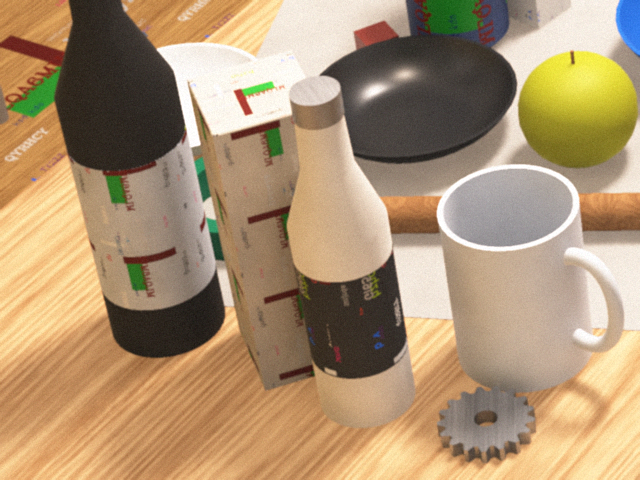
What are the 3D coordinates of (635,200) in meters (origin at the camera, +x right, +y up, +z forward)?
(0.206, 0.026, 1.680)

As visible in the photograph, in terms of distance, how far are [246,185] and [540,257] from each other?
0.589ft

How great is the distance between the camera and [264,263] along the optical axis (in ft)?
5.13

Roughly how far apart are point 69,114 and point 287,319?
185 mm

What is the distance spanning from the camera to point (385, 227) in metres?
1.51

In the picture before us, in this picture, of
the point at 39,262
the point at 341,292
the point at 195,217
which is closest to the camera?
the point at 341,292

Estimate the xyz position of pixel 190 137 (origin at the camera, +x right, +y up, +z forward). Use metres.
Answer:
(-0.093, 0.074, 1.851)

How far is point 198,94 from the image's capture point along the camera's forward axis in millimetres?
1538

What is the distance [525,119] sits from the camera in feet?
5.69

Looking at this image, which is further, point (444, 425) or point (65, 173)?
point (65, 173)

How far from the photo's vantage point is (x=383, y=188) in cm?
177.4

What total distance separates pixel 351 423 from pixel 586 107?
287 millimetres

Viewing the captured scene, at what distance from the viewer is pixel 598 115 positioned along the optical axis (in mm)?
1711

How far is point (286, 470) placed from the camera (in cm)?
155.9

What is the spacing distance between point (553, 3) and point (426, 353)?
387 millimetres

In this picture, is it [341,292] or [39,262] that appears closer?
[341,292]

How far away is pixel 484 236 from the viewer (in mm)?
1608
